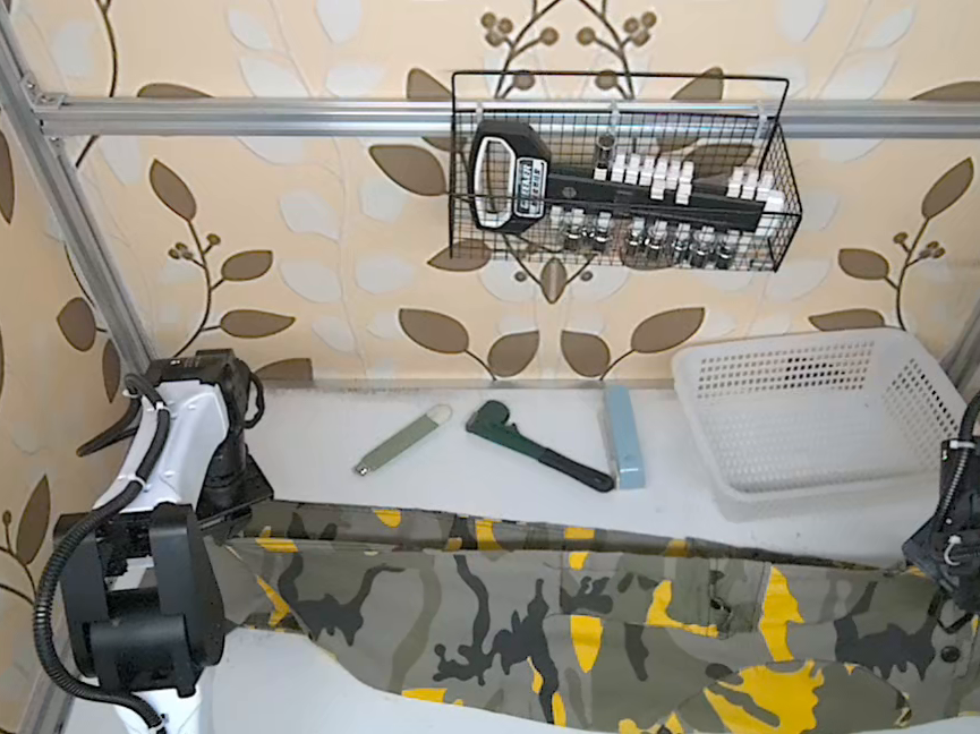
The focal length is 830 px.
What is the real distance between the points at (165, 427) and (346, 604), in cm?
35.6
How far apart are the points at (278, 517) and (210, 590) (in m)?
0.467
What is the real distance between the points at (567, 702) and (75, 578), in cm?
52.4
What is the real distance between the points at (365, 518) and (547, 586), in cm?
28.8
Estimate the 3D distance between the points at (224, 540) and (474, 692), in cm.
32.3
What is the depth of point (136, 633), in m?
0.584
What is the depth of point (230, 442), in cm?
81.1
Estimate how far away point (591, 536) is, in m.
1.057
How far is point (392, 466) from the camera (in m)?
1.155
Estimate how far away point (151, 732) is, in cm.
59.6
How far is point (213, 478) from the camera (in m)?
0.832
